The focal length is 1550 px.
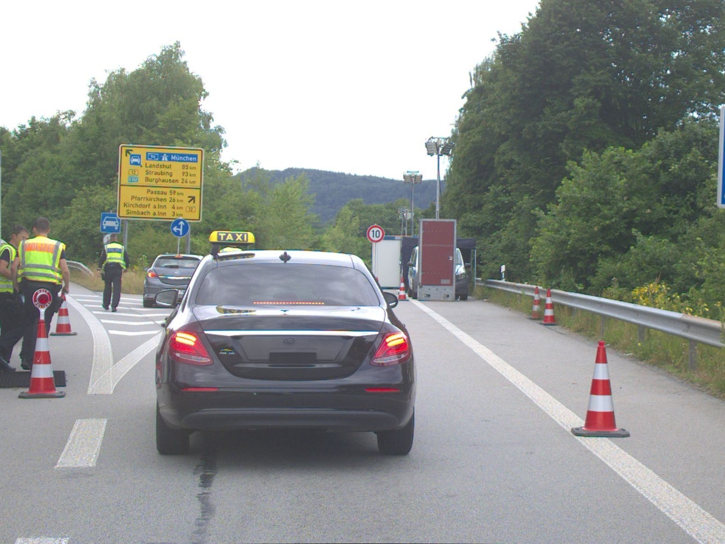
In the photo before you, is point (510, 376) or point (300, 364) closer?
point (300, 364)

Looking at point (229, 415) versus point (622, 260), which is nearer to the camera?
point (229, 415)

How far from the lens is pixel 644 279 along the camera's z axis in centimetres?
3063

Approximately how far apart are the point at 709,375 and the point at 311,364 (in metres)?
9.87

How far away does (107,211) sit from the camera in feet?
242

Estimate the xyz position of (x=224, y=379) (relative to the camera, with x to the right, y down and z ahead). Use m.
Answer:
(-0.90, 0.69, 10.10)

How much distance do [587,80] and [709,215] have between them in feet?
63.5

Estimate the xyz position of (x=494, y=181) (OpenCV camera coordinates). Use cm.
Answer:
(599, -407, 7032)

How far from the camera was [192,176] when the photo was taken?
6135 centimetres

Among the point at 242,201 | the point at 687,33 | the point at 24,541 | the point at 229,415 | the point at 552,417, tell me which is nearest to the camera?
the point at 24,541

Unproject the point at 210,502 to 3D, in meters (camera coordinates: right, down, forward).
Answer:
(-0.94, 1.41, 9.58)

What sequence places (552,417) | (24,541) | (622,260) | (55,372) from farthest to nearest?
1. (622,260)
2. (55,372)
3. (552,417)
4. (24,541)

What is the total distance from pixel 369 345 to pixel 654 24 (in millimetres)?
42064

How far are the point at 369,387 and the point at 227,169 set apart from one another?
6538 centimetres

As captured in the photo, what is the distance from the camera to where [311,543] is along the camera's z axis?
26.4ft

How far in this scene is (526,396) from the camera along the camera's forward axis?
1613 cm

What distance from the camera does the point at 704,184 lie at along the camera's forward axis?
33.5 metres

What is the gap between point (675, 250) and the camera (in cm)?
3008

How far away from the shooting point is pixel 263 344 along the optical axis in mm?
9684

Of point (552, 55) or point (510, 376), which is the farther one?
point (552, 55)

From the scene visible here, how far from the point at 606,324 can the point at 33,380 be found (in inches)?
553

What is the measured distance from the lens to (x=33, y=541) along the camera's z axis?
8003 millimetres

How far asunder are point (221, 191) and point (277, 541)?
6712cm
